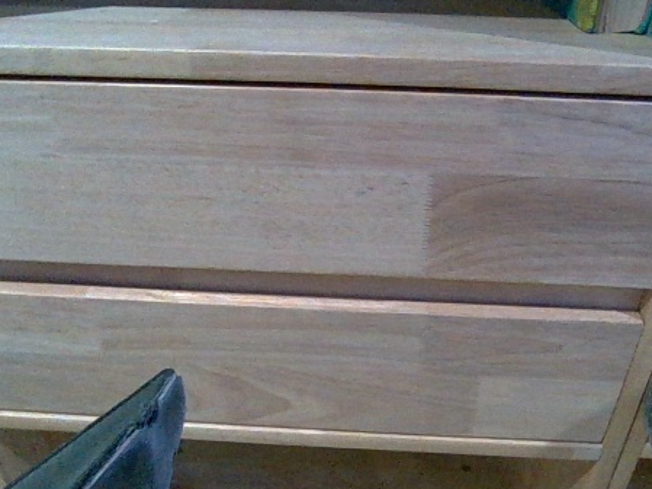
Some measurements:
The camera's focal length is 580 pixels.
I'm wondering how far pixel (x=141, y=245) is from pixel (x=231, y=225). (Unit: inches) A rough figure will do. Just the number. -> 3
Report the depth value at pixel (x=64, y=89). (Unit: inches) A rough figure will do. Just the number. -> 15
Measure pixel (x=64, y=89) to pixel (x=628, y=187), straight line. (Unit: inches) A rough figure will do. Just the number. -> 14
Depth check: which is nearer the camera, pixel (x=161, y=405) or pixel (x=346, y=216)? -> pixel (x=161, y=405)
